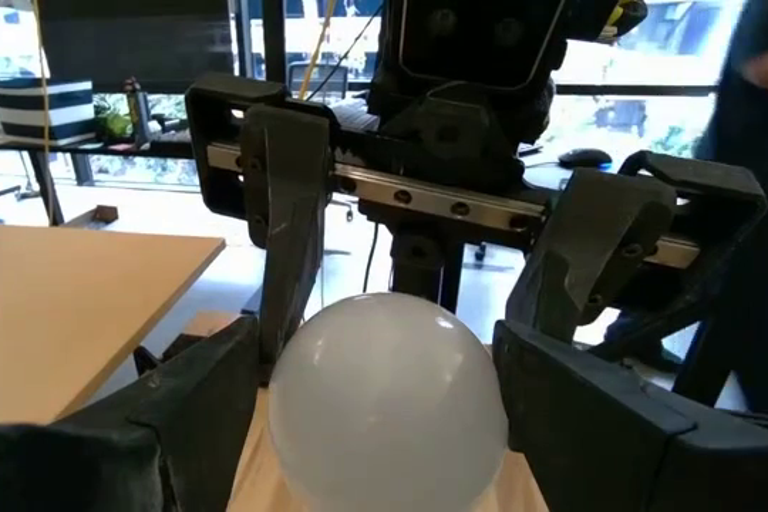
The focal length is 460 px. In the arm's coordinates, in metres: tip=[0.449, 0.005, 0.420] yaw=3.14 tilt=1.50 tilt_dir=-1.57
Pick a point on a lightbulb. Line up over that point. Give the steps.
Lightbulb: pixel (388, 420)
Spot straight below the gripper: (367, 340)
Gap right in the picture: about 0.003 m
Gap up in the picture: about -0.015 m
Picture right, in the arm's axes = (cos(yaw), sin(yaw)) = (cos(3.14), sin(3.14)) = (-1.000, 0.002)
Picture up, in the arm's axes = (-sin(yaw), cos(yaw)) = (-0.002, -1.000)
Move = gap right * picture right + gap up * picture up = 0.003 * (-1.000, 0.002) + (-0.015) * (-0.002, -1.000) = (-0.003, 0.015) m
Target = tip + move = (0.449, 0.005) + (-0.003, 0.015) = (0.446, 0.020) m
Distance to move = sqrt((-0.003)^2 + 0.015^2) = 0.015 m
Lined up before the move (within 0.02 m)? 0.015 < 0.02, so yes
